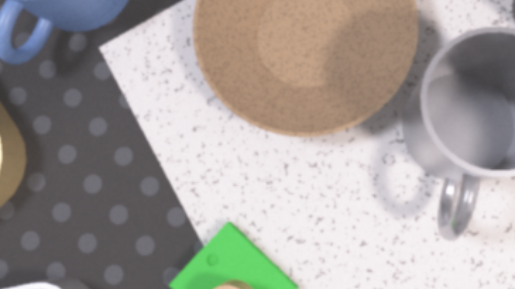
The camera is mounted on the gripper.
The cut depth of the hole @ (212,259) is 0.4 cm.
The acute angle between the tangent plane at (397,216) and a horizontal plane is 0 degrees.
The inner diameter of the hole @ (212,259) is 0.8 cm.
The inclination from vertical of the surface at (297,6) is 90 degrees.
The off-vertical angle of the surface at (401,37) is 44 degrees.
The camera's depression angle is 81 degrees.
